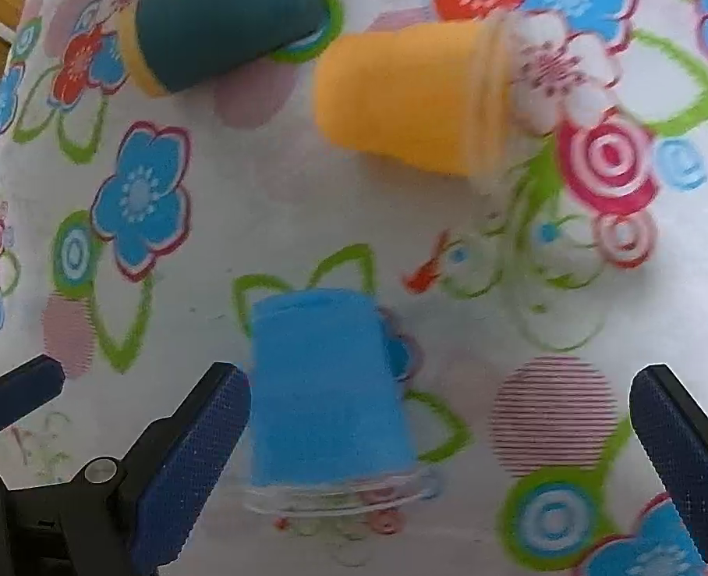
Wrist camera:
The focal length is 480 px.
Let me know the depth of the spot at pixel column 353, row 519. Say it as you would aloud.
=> twenty-two centimetres
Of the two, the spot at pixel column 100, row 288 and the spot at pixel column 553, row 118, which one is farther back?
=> the spot at pixel column 100, row 288
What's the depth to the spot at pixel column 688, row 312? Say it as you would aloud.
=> eighteen centimetres
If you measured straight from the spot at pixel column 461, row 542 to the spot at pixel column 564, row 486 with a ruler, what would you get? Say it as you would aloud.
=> six centimetres
